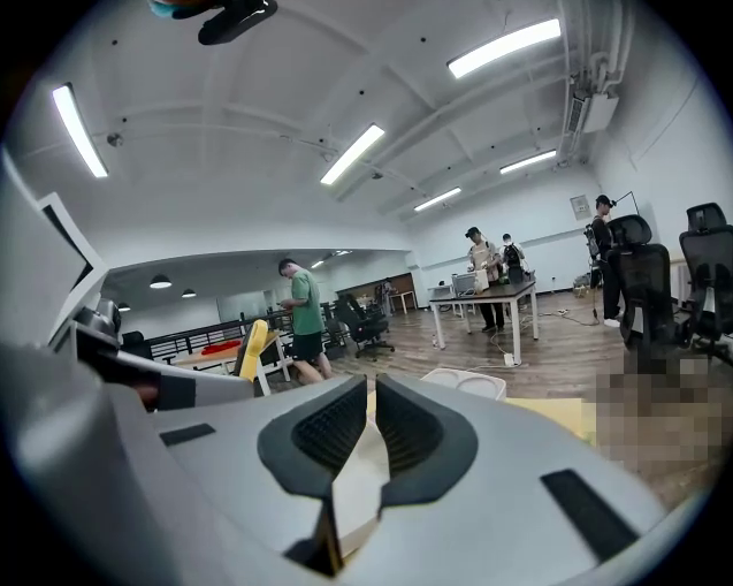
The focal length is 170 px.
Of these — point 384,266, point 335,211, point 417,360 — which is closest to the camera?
point 417,360

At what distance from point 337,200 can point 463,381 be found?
4365mm

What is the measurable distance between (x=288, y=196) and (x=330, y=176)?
4.745ft

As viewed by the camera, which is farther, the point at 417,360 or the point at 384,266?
the point at 384,266

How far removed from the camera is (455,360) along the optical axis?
188.2cm

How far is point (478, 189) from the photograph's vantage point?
11.767 feet

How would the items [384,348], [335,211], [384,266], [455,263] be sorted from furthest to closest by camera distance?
1. [384,266]
2. [455,263]
3. [335,211]
4. [384,348]

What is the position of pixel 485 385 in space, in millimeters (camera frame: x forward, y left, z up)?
(297, -247, -194)

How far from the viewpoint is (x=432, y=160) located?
2948 mm

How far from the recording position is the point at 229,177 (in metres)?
2.330

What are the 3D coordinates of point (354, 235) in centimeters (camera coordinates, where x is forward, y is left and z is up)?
(413.5, 28.5, 141.0)

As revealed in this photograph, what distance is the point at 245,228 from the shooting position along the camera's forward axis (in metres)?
2.553

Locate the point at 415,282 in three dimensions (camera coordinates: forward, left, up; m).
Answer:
(5.657, -1.648, 0.344)

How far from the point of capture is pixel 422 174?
11.120ft

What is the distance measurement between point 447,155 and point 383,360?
13.271 feet

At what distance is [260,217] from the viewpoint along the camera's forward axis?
8.957 ft

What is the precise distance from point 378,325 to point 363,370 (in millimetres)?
774

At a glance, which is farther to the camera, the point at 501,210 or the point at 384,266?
the point at 384,266

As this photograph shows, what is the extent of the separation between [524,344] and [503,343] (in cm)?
27.3

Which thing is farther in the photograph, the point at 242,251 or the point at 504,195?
the point at 504,195

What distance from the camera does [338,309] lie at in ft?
9.675

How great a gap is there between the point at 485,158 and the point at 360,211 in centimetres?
318.4

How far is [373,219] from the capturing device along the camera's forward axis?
4.608 meters
